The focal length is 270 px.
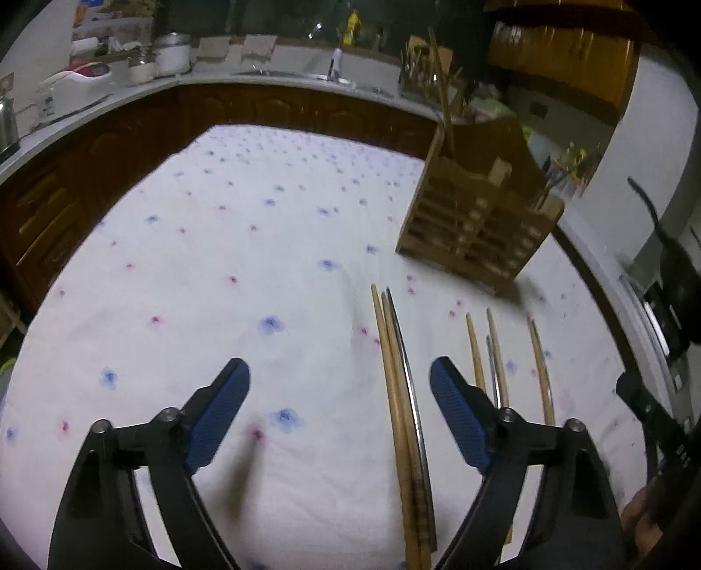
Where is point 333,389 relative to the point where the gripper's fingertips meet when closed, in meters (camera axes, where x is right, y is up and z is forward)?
(-0.002, -0.033, 0.042)

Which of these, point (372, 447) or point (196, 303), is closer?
point (372, 447)

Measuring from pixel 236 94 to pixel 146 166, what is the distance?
0.535 m

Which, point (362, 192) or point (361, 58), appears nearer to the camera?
point (362, 192)

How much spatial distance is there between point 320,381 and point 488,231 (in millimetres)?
210

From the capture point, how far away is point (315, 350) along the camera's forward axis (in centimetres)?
18.9

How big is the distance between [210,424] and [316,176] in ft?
1.178

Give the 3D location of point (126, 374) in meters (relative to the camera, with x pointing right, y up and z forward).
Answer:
(-0.146, -0.059, 0.138)

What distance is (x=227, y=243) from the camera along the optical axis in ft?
0.790

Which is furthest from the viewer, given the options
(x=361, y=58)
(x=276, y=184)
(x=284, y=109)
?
(x=361, y=58)

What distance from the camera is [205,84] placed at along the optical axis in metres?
0.895

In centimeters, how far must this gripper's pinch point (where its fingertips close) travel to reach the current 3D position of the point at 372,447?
7.3

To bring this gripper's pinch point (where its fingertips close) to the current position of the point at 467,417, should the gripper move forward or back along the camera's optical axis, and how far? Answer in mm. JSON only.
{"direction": "back", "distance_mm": 56}

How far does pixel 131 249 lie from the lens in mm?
206

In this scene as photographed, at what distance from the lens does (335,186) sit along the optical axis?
36.1cm

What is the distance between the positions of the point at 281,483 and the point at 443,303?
8.27 inches

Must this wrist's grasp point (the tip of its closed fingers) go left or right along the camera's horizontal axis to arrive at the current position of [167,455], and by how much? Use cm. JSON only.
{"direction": "left", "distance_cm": 4.5}

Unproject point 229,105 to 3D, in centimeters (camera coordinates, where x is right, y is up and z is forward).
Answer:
(-51.3, 87.0, 99.4)

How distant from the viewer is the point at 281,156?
1.307 feet

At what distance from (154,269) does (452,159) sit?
28.3 cm

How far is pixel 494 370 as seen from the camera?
0.207 m

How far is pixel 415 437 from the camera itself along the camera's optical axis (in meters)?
0.158

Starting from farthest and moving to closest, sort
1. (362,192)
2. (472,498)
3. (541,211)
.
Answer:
1. (362,192)
2. (541,211)
3. (472,498)

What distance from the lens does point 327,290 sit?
0.229 metres

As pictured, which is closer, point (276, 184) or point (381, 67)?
point (276, 184)

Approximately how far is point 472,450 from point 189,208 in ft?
1.049

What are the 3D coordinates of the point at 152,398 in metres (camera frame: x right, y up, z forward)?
(-0.120, -0.072, 0.134)
